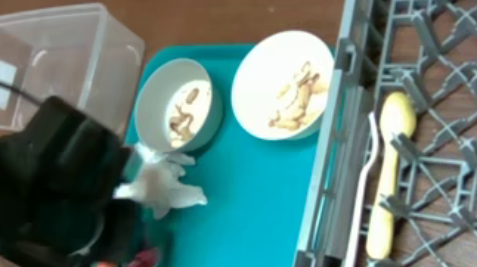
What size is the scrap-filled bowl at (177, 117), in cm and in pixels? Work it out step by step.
True size ~ 11.6 cm
Opposite edges: (178, 59), (178, 151)
Size in pixels = 151 - 59 = 92 px
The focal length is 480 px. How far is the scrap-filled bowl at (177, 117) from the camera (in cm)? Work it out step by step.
Distance from the camera = focal length * true size / size in pixels = 480 * 11.6 / 92 = 60.5 cm
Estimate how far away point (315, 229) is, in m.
0.411
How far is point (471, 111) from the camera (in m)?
0.430
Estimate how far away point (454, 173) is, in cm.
42.6
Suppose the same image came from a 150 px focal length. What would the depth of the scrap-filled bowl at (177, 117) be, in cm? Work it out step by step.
Distance from the camera = focal length * true size / size in pixels = 150 * 11.6 / 92 = 18.9 cm
